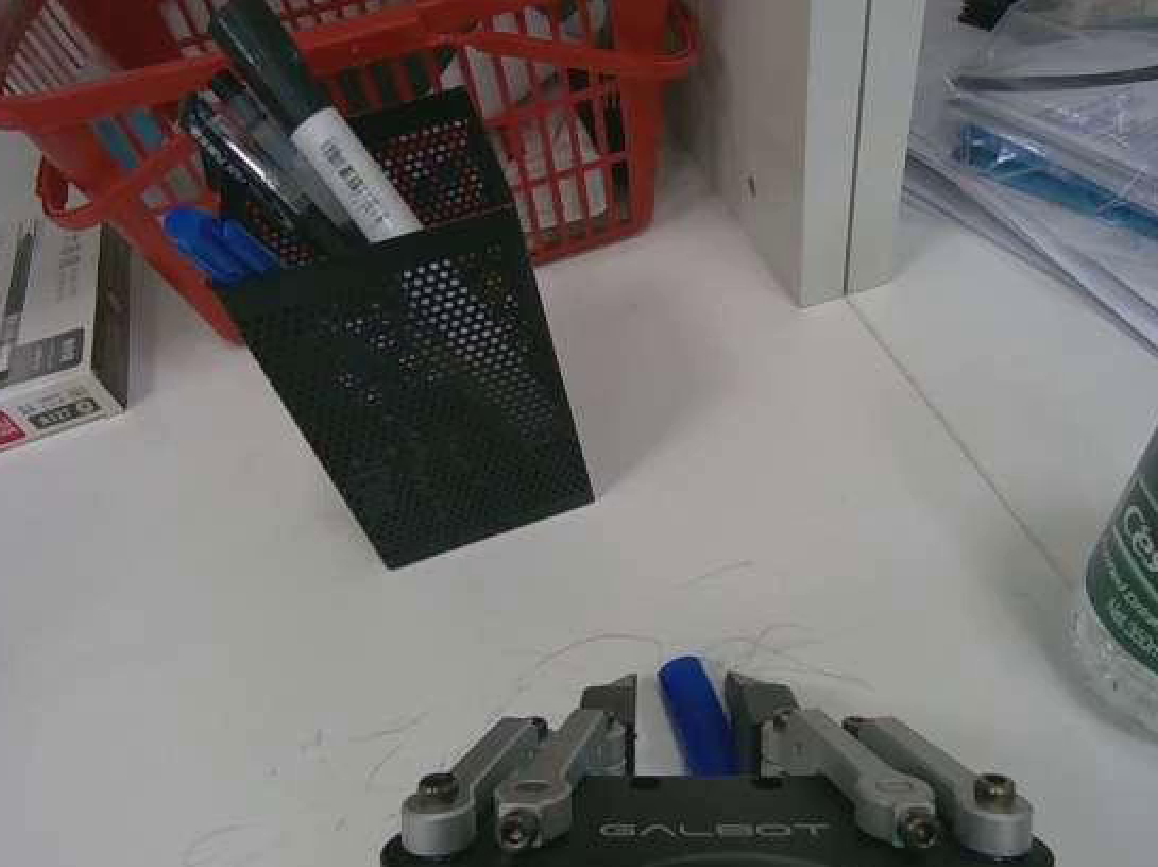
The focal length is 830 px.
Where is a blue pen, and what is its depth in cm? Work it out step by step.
Location: (695, 715)
Edges: (671, 727), (723, 708)
Apparent size = √((723 - 671)² + (727 - 708)²) = 55 px
Physical size ≈ 1.4 cm
Distance from the camera = focal length · physical size / apparent size = 830 · 1.4 / 55 = 21.1 cm
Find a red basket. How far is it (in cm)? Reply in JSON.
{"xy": [517, 94], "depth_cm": 29.4}
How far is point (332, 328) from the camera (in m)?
0.200
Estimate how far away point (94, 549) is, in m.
0.290
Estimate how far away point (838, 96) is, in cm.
26.2
